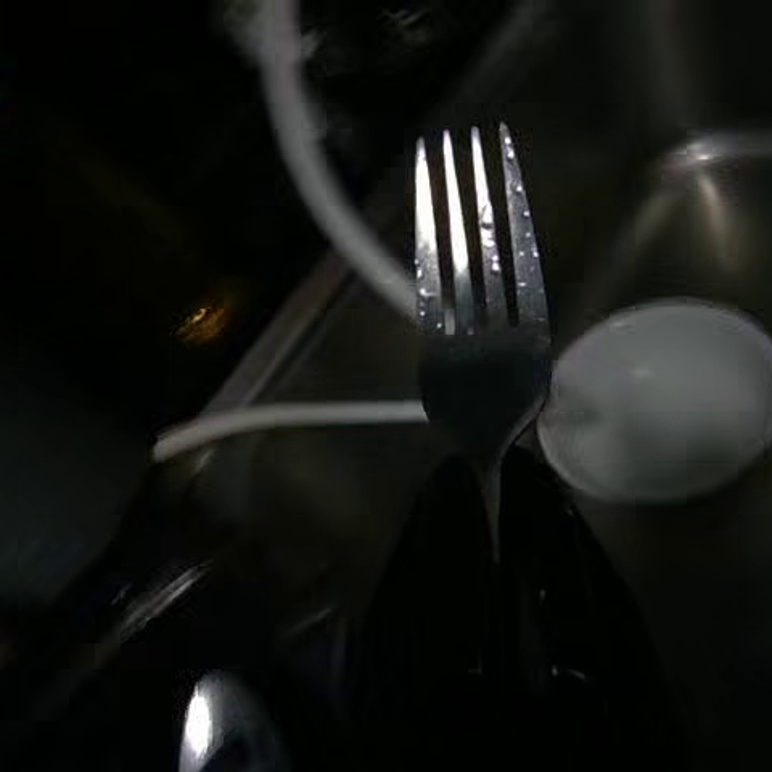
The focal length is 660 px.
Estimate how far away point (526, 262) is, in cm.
12.0
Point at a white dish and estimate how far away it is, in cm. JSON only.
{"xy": [666, 401], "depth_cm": 43.0}
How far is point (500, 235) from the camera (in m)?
0.124
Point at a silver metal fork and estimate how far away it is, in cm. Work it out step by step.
Position in the image: (484, 377)
Endpoints: (425, 345), (548, 339)
Size in the image = sqrt((548 - 425)^2 + (345 - 339)^2) = 123 px
True size: about 2.1 cm
Depth = focal length * true size / size in the image = 660 * 2.1 / 123 = 11.3 cm
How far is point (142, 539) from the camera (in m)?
0.311
